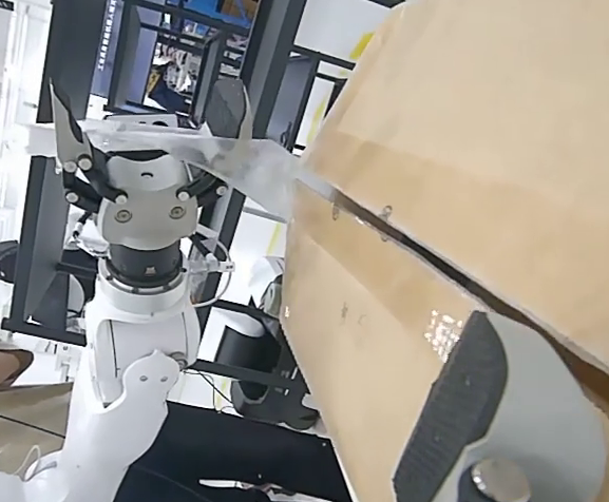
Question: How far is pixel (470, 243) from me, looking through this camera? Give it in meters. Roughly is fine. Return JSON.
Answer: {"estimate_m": 0.19}

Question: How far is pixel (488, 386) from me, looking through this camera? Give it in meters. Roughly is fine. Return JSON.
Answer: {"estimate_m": 0.09}

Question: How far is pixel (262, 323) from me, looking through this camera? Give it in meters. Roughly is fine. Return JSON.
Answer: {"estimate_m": 1.46}

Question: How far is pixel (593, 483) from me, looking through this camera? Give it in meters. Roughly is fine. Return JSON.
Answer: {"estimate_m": 0.08}

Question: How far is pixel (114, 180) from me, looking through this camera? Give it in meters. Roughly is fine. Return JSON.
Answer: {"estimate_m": 0.34}

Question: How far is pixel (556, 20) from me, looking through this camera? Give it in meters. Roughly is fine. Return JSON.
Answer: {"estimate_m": 0.20}

